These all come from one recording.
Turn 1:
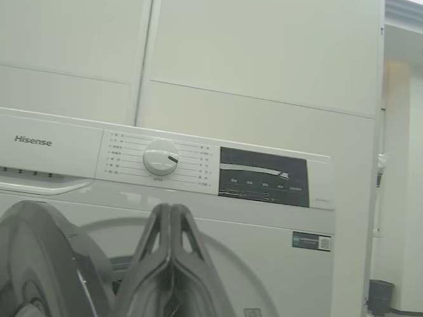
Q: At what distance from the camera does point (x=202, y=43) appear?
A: 37.9 inches
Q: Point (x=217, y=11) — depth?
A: 38.7 inches
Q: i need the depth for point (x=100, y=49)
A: 35.6 inches
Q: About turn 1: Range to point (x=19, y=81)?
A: 34.2 inches
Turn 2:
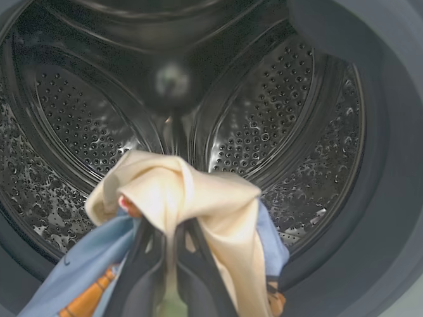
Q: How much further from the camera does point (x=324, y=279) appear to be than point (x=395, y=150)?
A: 1.7 inches
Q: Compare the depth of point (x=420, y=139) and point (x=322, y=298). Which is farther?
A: point (x=322, y=298)
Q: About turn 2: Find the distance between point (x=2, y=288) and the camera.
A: 7.8 inches
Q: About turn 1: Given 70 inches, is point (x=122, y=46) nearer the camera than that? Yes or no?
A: yes
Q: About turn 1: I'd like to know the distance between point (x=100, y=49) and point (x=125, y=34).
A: 3.4 inches
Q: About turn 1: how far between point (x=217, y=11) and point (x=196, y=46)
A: 5.2 inches
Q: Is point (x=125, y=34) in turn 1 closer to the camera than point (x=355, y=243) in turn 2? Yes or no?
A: no
